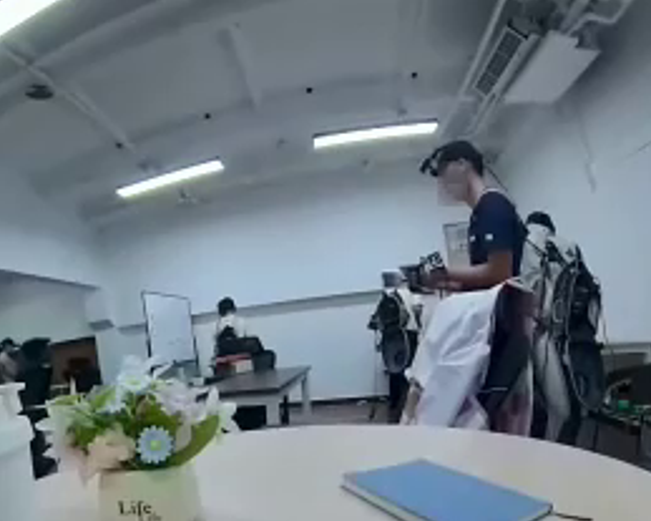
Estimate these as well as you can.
From the viewpoint of this photo, the surface at (x=353, y=157) is 18 ft away.
The distance between the lens and the surface at (x=277, y=134) is 15 ft.
The surface at (x=378, y=454) has a depth from the camera of 2 ft.
Of the surface at (x=408, y=469) and the surface at (x=343, y=388), the one farther from the camera is the surface at (x=343, y=388).
Of the surface at (x=8, y=122) and the surface at (x=403, y=86), the one in front from the camera's view is the surface at (x=8, y=122).
Measured point to point, the surface at (x=353, y=157) and the surface at (x=277, y=134) are 4 ft apart.
The Euclidean distance from the surface at (x=378, y=454) to the surface at (x=403, y=86) measures 15 ft.
